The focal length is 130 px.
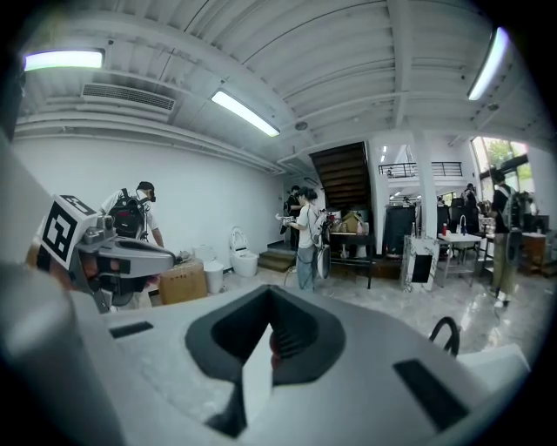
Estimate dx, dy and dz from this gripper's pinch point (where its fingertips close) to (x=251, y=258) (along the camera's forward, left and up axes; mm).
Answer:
(2459, 481, -679)

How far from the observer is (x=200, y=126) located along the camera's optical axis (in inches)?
73.96

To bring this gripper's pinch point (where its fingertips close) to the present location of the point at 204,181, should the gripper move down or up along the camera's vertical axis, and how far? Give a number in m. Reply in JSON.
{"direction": "up", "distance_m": 0.835}

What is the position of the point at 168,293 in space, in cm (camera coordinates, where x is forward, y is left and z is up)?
(115.0, 122.5, -81.7)

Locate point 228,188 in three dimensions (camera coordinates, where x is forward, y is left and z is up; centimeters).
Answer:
(274.7, 102.8, 72.9)

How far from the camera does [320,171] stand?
338.8 centimetres

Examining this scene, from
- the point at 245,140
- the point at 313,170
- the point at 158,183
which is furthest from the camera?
the point at 313,170

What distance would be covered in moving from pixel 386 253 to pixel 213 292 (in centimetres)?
319.1

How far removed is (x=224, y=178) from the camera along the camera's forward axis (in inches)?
105.31

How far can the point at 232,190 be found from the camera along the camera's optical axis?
2.828 meters

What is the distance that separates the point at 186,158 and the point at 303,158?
2627 millimetres

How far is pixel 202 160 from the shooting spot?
2254 mm

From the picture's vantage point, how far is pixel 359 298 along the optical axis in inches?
60.19

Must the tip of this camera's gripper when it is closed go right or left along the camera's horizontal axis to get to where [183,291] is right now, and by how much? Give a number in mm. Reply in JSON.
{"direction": "left", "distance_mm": 1113}

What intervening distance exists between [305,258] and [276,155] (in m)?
2.652

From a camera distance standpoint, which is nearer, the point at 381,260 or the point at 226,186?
the point at 381,260

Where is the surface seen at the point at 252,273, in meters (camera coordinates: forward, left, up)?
(2.581, 0.464, -1.053)

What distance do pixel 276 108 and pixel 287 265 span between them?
2.861 metres

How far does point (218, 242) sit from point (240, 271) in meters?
0.738

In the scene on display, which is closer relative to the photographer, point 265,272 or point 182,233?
point 182,233

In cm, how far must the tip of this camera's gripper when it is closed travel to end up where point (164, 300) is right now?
190.8

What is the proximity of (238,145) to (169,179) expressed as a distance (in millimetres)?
1676

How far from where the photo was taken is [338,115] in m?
1.799

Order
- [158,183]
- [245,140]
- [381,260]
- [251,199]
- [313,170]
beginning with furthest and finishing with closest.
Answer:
[313,170], [251,199], [245,140], [381,260], [158,183]

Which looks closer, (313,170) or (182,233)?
(182,233)

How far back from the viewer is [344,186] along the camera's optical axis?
3.565 m

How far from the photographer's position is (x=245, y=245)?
2868 mm
